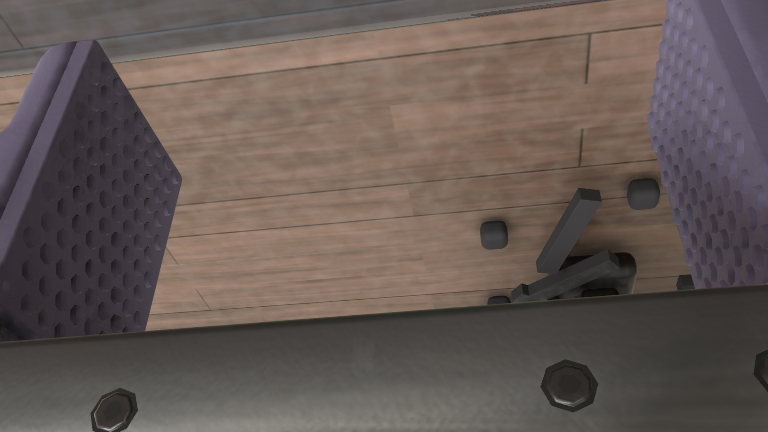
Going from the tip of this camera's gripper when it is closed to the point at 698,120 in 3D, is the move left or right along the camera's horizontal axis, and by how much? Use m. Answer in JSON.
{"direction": "right", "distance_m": 0.046}

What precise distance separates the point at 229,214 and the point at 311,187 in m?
0.25

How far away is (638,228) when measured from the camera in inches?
72.35

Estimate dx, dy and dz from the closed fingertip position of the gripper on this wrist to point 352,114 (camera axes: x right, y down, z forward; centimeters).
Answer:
(-6.9, -19.6, 139.8)

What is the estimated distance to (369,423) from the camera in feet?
0.21

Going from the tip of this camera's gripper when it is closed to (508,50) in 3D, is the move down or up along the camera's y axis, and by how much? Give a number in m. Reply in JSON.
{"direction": "up", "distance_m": 0.301}

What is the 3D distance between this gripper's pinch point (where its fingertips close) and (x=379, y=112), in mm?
1406

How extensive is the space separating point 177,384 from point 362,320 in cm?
1.9

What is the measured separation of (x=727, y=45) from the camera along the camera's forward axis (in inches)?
3.68

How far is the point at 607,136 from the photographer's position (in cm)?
156.9

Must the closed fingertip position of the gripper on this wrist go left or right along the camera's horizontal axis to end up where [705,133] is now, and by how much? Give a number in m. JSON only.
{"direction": "right", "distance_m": 0.045}

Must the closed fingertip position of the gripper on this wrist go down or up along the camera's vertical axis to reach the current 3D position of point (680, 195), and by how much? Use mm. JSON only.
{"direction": "down", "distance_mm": 21}

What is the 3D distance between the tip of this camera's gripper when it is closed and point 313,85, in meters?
1.36

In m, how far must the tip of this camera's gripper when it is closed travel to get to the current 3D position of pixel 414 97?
1.38

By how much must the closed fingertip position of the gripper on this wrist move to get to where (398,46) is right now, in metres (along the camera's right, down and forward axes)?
(0.028, -0.308, 1.250)

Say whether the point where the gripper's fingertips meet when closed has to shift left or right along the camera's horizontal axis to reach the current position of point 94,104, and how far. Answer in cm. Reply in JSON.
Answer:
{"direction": "left", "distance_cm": 4.9}

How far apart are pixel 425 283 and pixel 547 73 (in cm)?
83.0

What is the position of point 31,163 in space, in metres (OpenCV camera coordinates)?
(-0.052, -0.008, 0.104)

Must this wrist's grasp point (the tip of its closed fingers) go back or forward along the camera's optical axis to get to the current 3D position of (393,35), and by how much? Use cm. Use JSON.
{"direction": "forward", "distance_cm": 122.9}

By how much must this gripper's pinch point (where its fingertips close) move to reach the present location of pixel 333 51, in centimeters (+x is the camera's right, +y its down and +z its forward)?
(-10.0, -30.1, 126.2)
